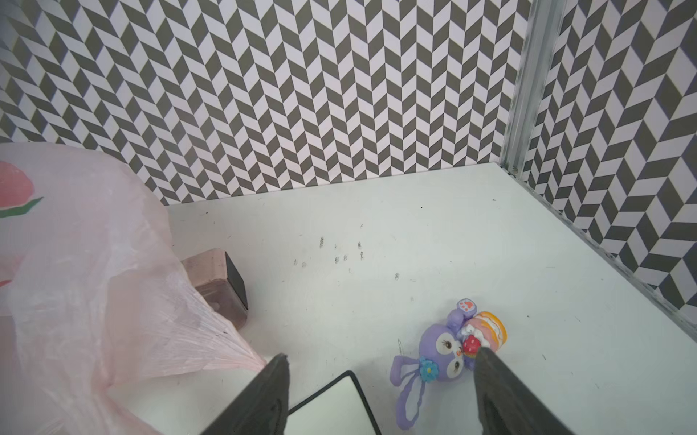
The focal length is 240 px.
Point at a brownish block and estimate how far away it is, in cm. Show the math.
Position in the image: (222, 286)
Opposite edges: (200, 253), (243, 326)
Size in the image = sqrt((243 - 200)**2 + (326 - 253)**2) = 85 px
True size ~ 7.5 cm
Distance = focal length * true size / size in the image = 240 * 7.5 / 85 = 21.2 cm
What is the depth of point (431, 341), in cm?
18.0
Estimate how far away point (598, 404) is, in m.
0.160
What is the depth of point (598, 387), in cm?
16.8
